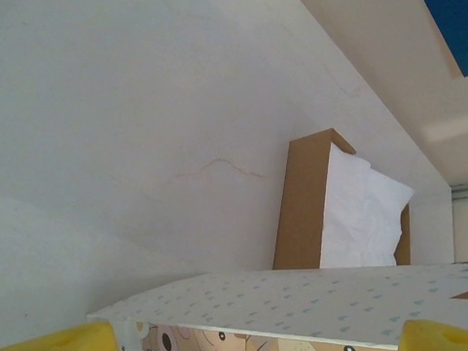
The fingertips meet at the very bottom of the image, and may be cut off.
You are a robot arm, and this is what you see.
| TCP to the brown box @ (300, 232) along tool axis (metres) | 0.261 |
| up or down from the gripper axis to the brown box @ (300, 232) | down |
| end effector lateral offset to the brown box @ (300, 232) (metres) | right by 0.045 |
